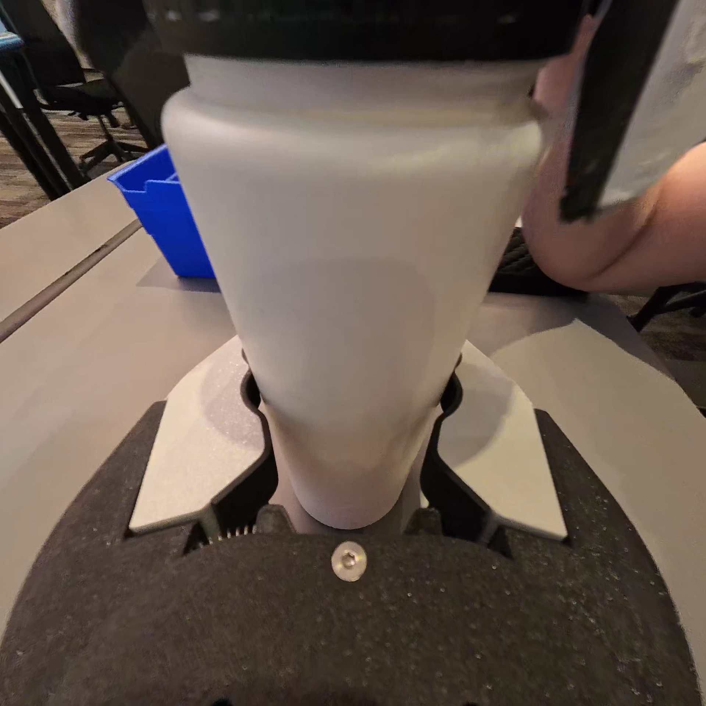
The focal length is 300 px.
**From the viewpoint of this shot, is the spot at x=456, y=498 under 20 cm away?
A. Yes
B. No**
A

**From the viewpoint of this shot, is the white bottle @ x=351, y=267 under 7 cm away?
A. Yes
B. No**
A

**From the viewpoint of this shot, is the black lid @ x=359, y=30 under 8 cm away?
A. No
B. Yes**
B

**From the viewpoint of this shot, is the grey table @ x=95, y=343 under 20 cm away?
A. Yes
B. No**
B

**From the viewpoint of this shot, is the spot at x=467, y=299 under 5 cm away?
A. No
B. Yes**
A

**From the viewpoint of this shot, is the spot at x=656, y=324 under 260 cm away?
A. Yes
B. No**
A

